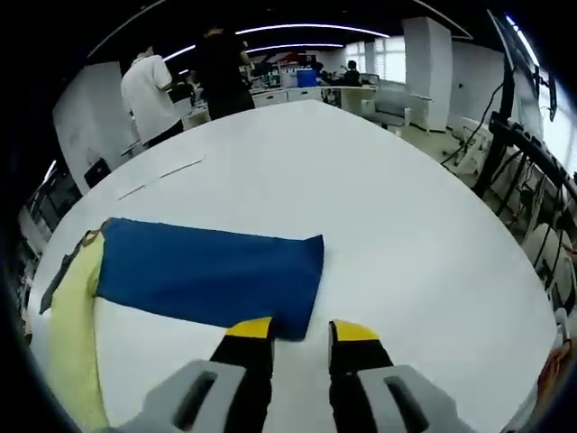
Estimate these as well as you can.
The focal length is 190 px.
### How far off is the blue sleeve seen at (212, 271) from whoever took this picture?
6.4 inches.

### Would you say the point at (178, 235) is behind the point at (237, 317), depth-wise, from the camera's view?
Yes.

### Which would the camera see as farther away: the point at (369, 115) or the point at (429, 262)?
The point at (369, 115).

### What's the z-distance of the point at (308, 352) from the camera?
4.3 inches.

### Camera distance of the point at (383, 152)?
11.9 inches.

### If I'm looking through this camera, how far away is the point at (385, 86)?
68.7 inches.

